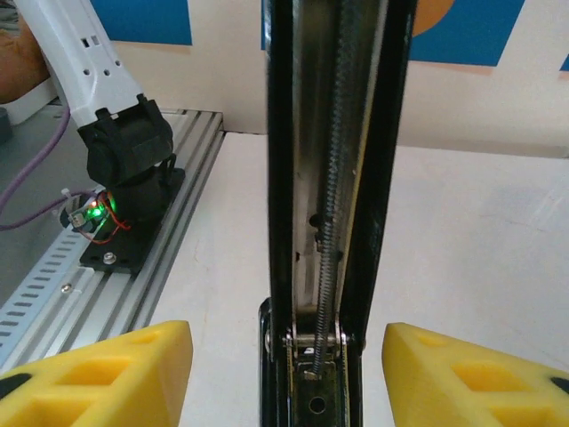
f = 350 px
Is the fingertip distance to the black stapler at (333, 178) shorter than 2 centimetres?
no
